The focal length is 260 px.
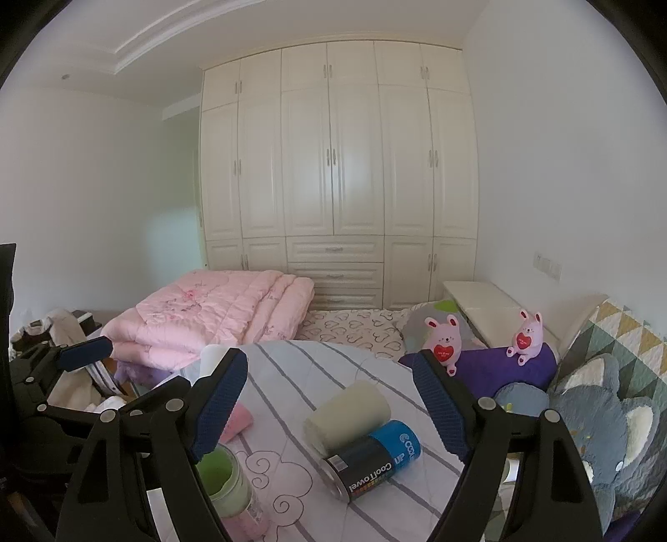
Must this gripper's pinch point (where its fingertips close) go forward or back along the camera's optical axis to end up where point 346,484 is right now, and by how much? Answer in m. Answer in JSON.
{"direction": "forward", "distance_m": 0.075}

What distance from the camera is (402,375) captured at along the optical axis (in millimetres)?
444

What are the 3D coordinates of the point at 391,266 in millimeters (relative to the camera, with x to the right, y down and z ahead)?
(496, -153, 1999)

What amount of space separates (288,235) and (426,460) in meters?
1.933

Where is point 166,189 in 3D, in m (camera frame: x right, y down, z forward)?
(-1.977, -1.178, 2.514)

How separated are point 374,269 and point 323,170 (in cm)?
87.7

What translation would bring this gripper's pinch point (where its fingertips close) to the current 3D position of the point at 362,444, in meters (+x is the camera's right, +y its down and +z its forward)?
(0.038, 0.142, 0.120)

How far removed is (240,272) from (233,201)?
73.8 centimetres

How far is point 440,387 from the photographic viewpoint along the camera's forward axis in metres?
0.084

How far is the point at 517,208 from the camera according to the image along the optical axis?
116.3cm

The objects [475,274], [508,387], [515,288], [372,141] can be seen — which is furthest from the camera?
[475,274]

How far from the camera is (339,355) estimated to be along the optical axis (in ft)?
1.711

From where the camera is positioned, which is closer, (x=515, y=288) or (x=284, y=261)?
(x=515, y=288)

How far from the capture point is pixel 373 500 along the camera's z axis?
21.8 centimetres

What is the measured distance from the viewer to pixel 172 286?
1.435 m

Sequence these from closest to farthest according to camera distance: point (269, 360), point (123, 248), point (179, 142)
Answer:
point (269, 360)
point (123, 248)
point (179, 142)

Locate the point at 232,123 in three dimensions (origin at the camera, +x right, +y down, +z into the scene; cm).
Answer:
(-81.9, -138.1, 176.1)

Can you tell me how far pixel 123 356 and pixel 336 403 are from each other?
1.195m

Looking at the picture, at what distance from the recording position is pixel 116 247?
1921 millimetres

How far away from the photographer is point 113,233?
1854mm

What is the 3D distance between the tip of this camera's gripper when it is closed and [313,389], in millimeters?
328

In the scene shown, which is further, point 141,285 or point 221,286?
point 141,285

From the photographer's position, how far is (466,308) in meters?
1.245

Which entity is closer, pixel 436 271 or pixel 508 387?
pixel 508 387

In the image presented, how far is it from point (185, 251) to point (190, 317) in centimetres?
235.1

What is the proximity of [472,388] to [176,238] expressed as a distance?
3.288 meters

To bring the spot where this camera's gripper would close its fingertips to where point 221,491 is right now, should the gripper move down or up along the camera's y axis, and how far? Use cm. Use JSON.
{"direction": "down", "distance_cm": 11.3}
